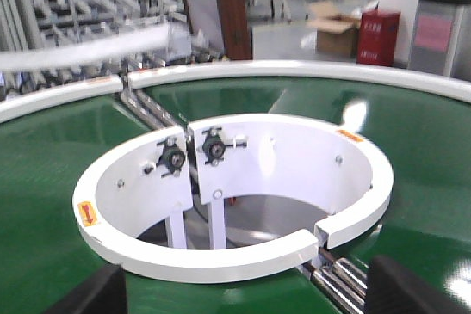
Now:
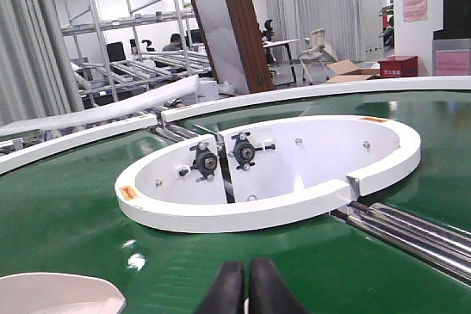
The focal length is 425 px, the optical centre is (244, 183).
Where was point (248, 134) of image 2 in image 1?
[219, 130]
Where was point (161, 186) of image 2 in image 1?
[124, 186]
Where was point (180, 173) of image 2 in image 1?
[145, 171]
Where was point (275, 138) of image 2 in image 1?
[247, 136]
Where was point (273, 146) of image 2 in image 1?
[244, 144]
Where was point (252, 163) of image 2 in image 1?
[221, 158]
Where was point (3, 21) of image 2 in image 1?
out of view
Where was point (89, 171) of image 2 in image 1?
[45, 155]
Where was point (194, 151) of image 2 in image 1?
[161, 147]
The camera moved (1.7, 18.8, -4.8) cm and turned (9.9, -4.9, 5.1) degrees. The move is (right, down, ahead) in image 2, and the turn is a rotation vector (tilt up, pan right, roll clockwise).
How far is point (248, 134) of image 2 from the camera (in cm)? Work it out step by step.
Same point in image 1: (219, 130)
Lens distortion: small
Corrected for the turn = (219, 130) rotated by (-9.9, 4.9, -5.1) degrees = (254, 204)
Shift in y = 204 - 134 = 70 px
Pixels from centre = 204 - 183 = 21 px
Depth = (focal length · move down - pixels from centre · move ahead) / shift = (425 · 18.8 - 21 · (-4.8)) / 70 = (7990 - (-100.8)) / 70 = 8090.8 / 70 = 115.6 cm
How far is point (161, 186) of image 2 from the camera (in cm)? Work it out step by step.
Same point in image 1: (124, 186)
Lens distortion: small
Corrected for the turn = (124, 186) rotated by (-9.9, 4.9, -5.1) degrees = (165, 269)
Shift in y = 269 - 186 = 83 px
Pixels from centre = 269 - 183 = 86 px
Depth = (focal length · move down - pixels from centre · move ahead) / shift = (425 · 18.8 - 86 · (-4.8)) / 83 = (7990 - (-412.8)) / 83 = 8402.8 / 83 = 101.2 cm
